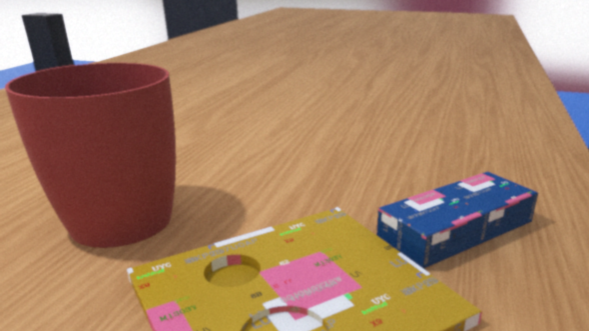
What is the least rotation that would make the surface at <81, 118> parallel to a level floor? 89 degrees
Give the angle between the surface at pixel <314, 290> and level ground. 0 degrees
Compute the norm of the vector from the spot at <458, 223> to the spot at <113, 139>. 21.3 cm
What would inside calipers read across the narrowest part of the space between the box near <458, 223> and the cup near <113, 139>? 14.1 cm
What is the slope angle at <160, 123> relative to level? 88 degrees
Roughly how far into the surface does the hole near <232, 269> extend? 0.8 cm
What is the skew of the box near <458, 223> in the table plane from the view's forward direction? 60 degrees
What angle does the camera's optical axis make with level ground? 23 degrees
